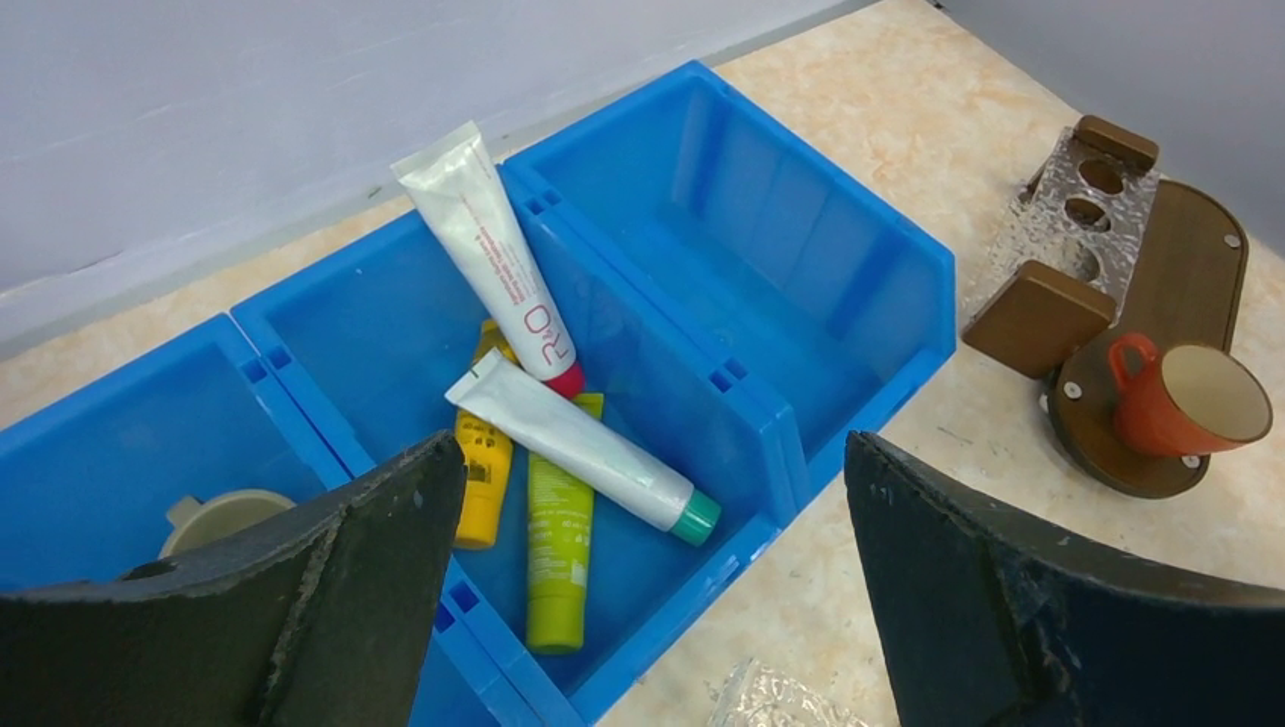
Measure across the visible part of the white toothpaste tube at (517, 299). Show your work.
True span ≈ 15.6 cm
Edges: (433, 145), (570, 397)
Span in the image = √((570 − 433)² + (397 − 145)²) = 287 px
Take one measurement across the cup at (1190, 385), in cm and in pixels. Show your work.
True span ≈ 6.5 cm
Edges: (1190, 344), (1190, 455)
Span in the image = 455 − 344 = 111 px
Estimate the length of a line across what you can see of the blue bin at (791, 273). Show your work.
True span ≈ 24.2 cm
Edges: (601, 110), (899, 406)
Span in the image = √((899 − 601)² + (406 − 110)²) = 420 px
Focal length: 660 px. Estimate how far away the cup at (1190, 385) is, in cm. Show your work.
Distance from the camera = focal length × true span / span in the image = 660 × 6.5 / 111 = 38.6 cm
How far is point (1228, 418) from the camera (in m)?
0.358
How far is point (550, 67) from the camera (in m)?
0.529
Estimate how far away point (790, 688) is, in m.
0.341
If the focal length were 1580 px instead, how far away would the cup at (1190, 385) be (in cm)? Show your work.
Distance from the camera = focal length × true span / span in the image = 1580 × 6.5 / 111 = 92.5 cm
